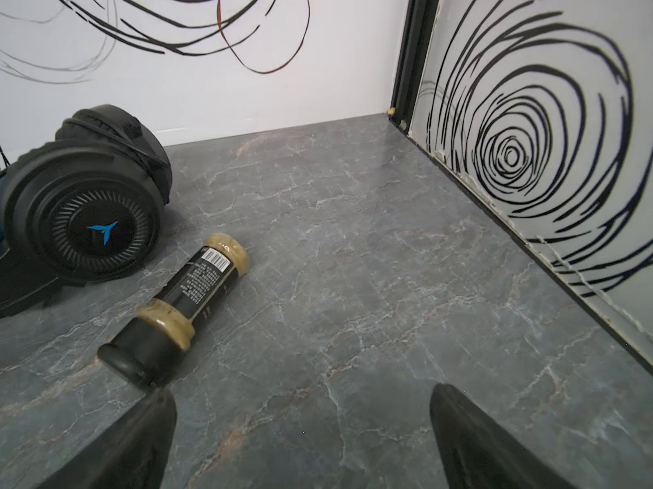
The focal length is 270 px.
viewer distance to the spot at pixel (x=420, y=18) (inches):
15.2
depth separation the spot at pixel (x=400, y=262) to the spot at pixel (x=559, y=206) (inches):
1.7
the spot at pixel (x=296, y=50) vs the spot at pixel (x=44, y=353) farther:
spot at pixel (x=296, y=50)
